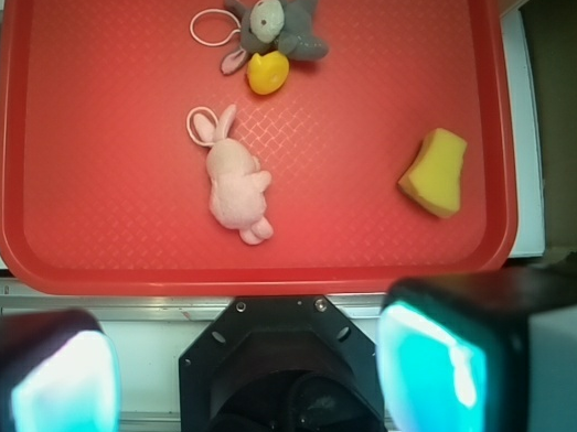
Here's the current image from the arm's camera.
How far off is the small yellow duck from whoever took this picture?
approximately 261 mm
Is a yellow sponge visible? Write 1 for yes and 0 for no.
1
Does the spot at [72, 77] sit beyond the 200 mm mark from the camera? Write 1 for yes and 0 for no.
1
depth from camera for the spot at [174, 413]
approximately 282 mm
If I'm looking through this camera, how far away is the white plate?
can't see any white plate
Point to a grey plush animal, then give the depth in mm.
[280, 23], 251 mm
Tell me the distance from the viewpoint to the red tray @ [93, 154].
approximately 267 mm
